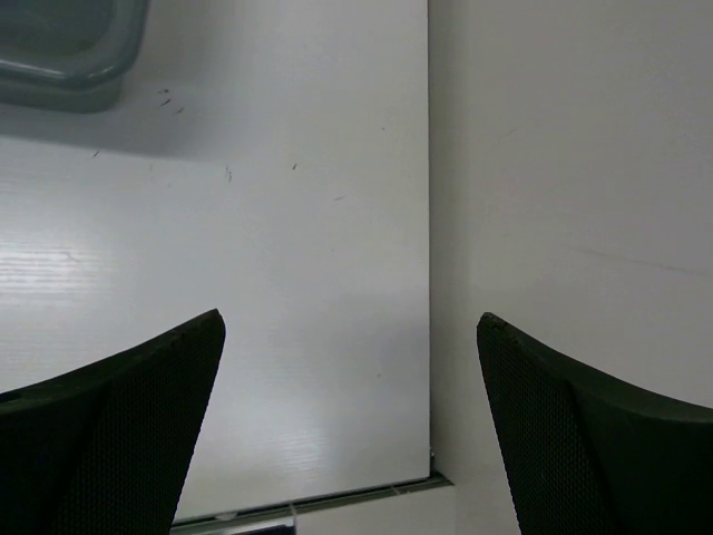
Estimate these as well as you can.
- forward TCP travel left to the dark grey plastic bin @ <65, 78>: 17.6 centimeters.
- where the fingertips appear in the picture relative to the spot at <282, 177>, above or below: Below.
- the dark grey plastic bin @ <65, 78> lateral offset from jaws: Left by 18.1 centimeters.
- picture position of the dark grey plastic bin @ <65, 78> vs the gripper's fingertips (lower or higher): Higher.
